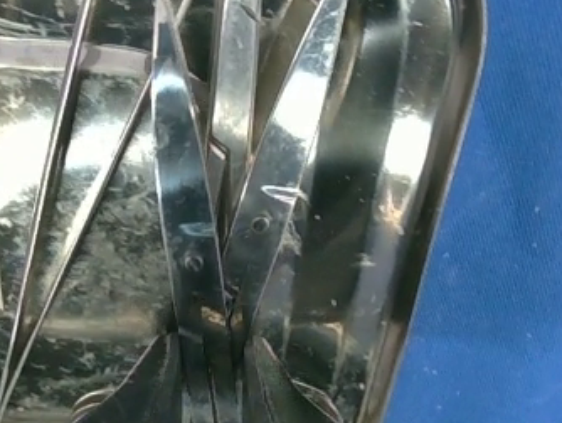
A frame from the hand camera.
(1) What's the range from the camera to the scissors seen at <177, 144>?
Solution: Approximately 12.1cm.
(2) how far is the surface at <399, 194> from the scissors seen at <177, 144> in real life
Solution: Approximately 4.5cm.
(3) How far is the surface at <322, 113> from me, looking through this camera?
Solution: Approximately 12.5cm.
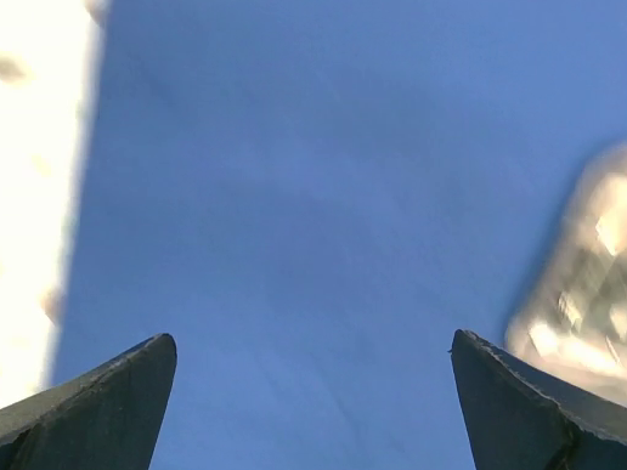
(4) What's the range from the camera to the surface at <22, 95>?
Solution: Approximately 24.4cm.
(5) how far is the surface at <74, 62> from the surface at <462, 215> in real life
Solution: Approximately 21.7cm.
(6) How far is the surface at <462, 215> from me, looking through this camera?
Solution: Approximately 27.2cm.
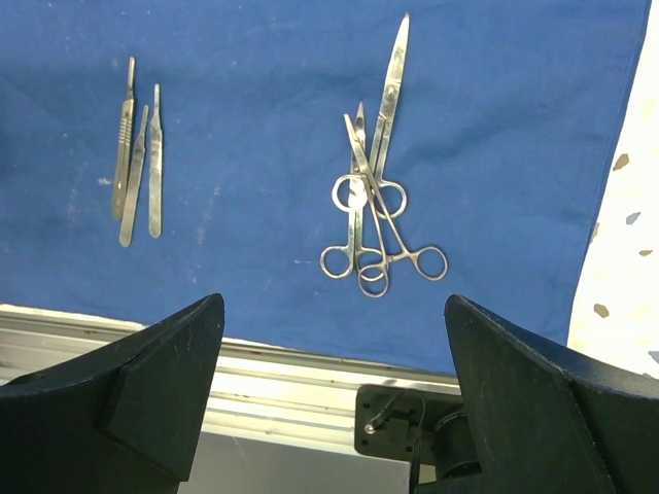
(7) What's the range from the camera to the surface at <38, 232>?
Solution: Approximately 37.0cm.
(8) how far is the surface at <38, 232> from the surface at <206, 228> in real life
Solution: Approximately 17.0cm.
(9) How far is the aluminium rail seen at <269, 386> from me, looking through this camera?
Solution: Approximately 37.9cm.
